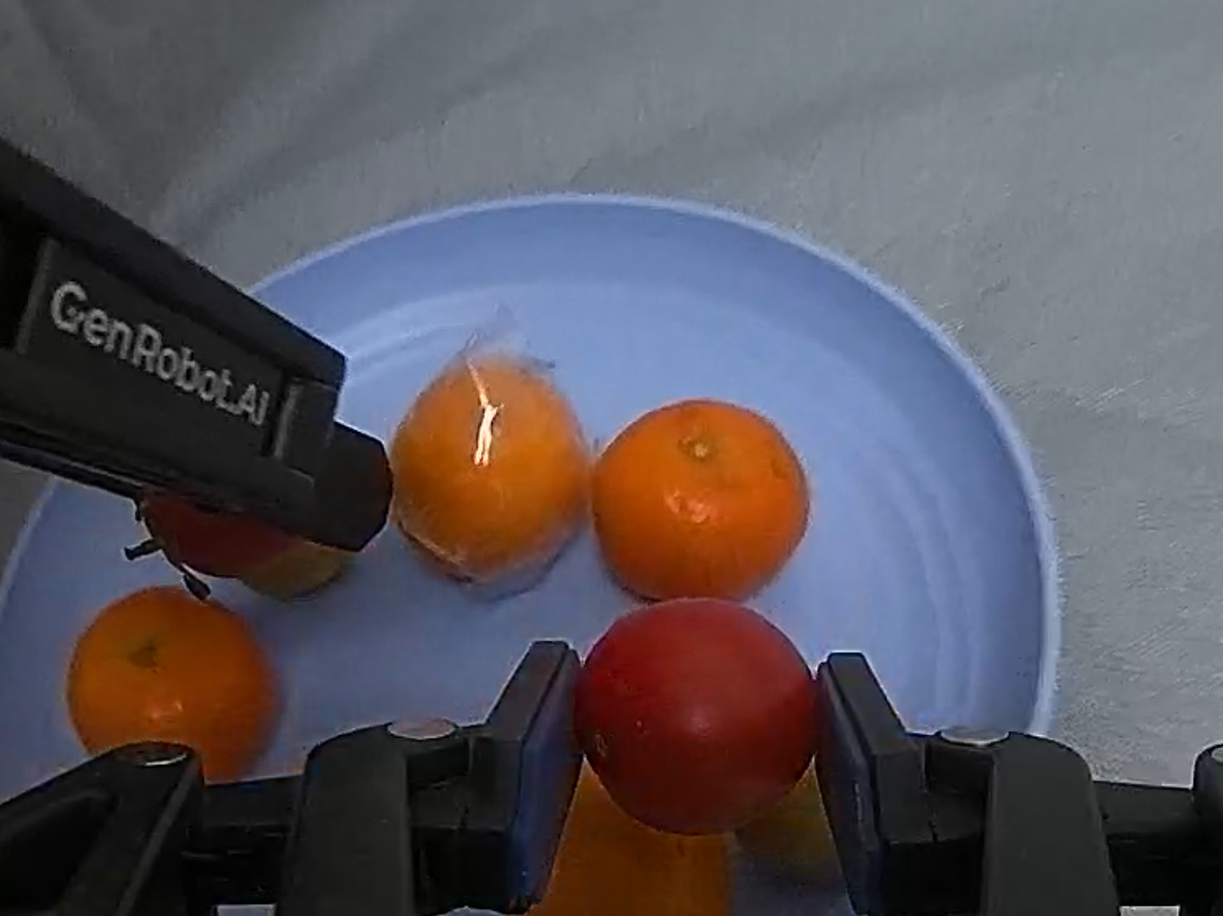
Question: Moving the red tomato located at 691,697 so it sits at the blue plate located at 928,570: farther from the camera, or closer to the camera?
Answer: farther

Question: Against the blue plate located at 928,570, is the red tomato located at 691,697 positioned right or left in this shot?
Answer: left

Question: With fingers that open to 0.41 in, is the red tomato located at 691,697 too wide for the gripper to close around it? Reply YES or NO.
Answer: YES

